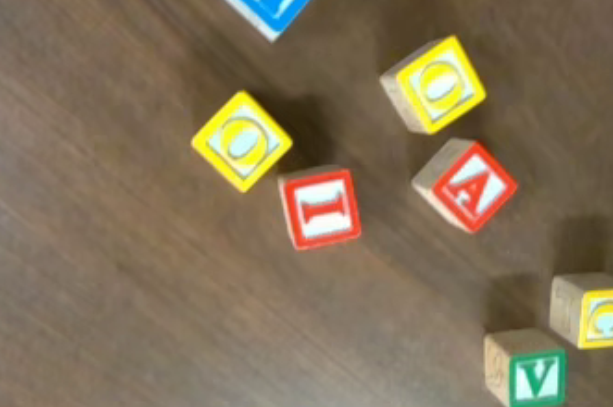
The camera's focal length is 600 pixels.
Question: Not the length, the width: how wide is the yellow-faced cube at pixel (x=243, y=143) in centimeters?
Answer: 3.0 centimetres

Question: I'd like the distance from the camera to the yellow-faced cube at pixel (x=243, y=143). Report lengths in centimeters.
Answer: 24.8 centimetres

